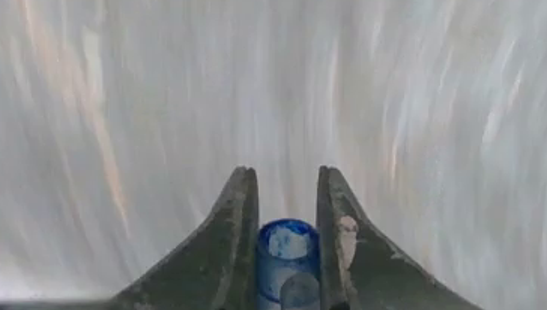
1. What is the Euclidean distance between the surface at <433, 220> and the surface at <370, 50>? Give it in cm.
9.9 centimeters
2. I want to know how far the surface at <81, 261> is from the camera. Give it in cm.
43.2 centimeters
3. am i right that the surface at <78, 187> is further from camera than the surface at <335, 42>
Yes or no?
Yes
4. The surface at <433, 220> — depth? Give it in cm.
33.4 centimeters
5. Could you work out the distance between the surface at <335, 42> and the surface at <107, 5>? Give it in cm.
11.4 centimeters
